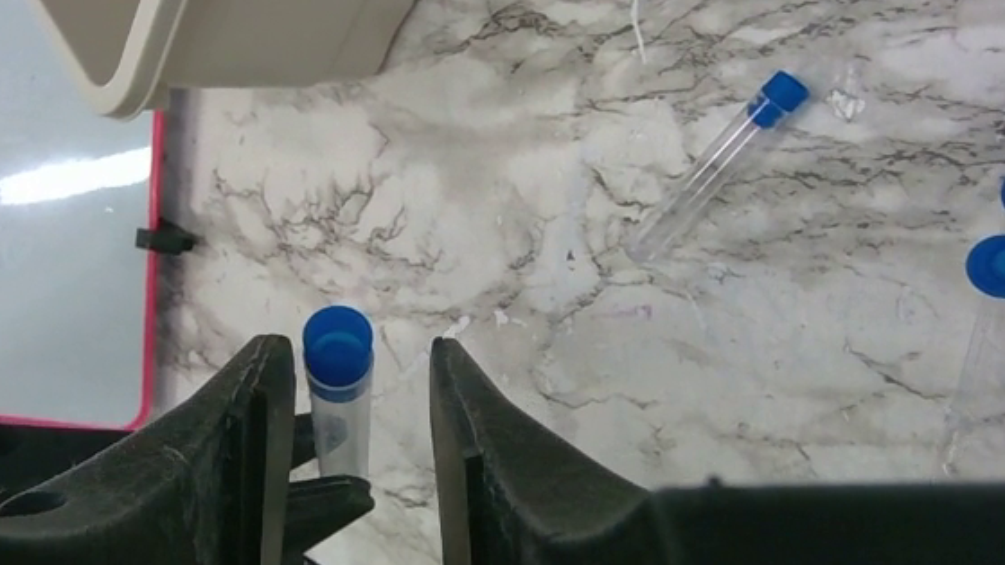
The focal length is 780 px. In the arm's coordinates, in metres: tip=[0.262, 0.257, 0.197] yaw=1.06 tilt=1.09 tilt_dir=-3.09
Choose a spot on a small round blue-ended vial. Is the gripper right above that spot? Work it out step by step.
Small round blue-ended vial: at (337, 330)
Where the gripper would land: (360, 352)
Gap right in the picture ≈ 0.003 m
Gap up in the picture ≈ 0.005 m
Picture right, in the arm's axes = (cos(yaw), sin(yaw)) = (cos(1.06), sin(1.06)) = (0.489, 0.872)
Picture up, in the arm's axes = (-sin(yaw), cos(yaw)) = (-0.872, 0.489)
Move = gap right × picture right + gap up × picture up = 0.003 × (0.489, 0.872) + 0.005 × (-0.872, 0.489) = (-0.003, 0.005) m
New position = tip + move = (0.262, 0.257) + (-0.003, 0.005) = (0.259, 0.262) m
Distance to move = √((-0.003)² + 0.005²) = 0.006 m
Lined up (within 0.02 m)? 0.006 < 0.02, so yes
